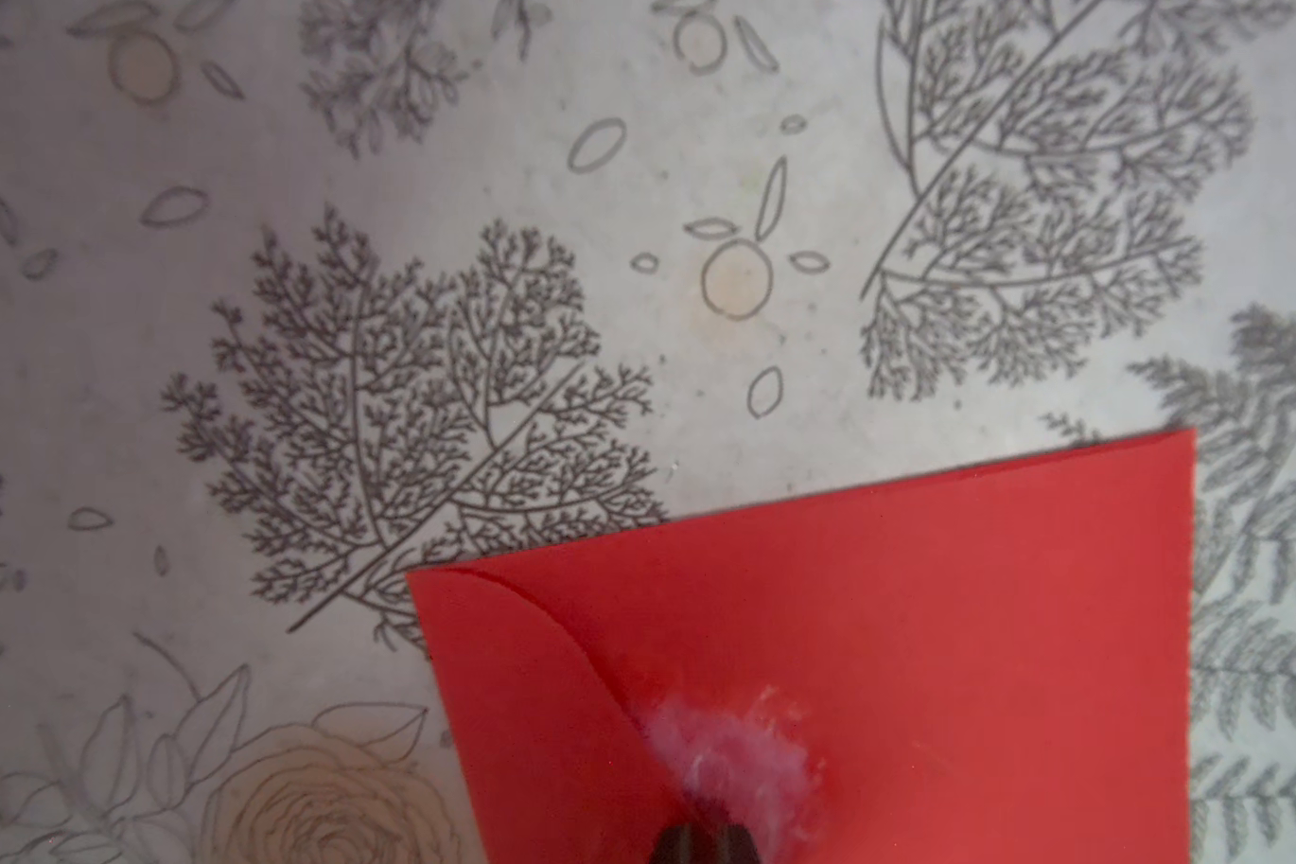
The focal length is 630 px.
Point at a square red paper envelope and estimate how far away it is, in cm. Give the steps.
Position in the image: (902, 661)
Endpoints: (487, 850), (1185, 730)
Size in the image = sqrt((1185 - 487)**2 + (850 - 730)**2) = 708 px
True size ~ 10.5 cm
Depth = focal length * true size / size in the image = 630 * 10.5 / 708 = 9.3 cm
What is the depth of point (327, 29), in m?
0.069
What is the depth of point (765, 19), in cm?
7.2
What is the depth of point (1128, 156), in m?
0.077
